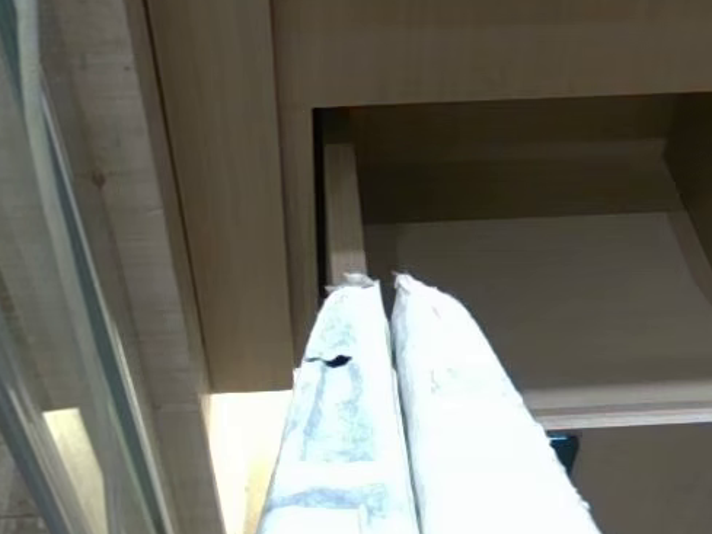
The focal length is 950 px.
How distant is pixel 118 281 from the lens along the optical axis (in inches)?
19.52

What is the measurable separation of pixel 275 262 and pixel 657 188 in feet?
1.045

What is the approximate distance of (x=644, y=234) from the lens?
696 mm

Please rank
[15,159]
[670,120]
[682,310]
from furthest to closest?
1. [670,120]
2. [682,310]
3. [15,159]

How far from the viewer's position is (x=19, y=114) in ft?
1.023

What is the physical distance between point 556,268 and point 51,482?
420mm

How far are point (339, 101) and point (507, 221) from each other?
9.06 inches

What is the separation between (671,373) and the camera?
0.604 metres

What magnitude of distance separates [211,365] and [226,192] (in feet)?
0.486

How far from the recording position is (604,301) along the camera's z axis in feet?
2.132

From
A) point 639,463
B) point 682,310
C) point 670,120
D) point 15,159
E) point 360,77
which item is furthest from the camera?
point 670,120

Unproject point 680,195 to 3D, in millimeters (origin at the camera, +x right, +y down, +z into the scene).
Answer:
(239, -51, 715)

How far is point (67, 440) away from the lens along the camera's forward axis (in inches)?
14.63

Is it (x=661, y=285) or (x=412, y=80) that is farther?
(x=661, y=285)

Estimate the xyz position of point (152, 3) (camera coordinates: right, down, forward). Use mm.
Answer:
(-98, -124, 452)

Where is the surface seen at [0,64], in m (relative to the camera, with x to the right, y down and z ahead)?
(-0.114, -0.064, 0.298)

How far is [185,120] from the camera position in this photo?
497mm

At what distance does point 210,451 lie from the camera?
2.001 feet

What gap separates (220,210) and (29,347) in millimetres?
230

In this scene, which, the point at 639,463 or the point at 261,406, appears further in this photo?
the point at 261,406

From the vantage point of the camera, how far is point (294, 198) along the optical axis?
0.546 m

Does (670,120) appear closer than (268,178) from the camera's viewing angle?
No

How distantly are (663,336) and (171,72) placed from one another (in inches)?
14.26
